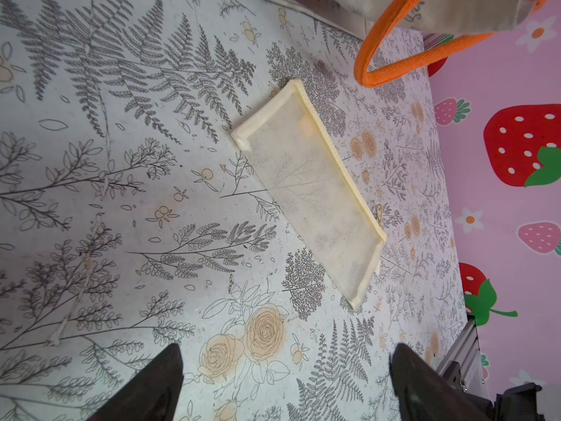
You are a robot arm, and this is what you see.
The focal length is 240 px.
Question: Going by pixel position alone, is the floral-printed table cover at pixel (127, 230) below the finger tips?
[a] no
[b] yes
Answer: a

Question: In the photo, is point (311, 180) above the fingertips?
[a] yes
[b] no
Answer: a

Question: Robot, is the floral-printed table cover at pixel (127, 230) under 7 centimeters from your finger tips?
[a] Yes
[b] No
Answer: b

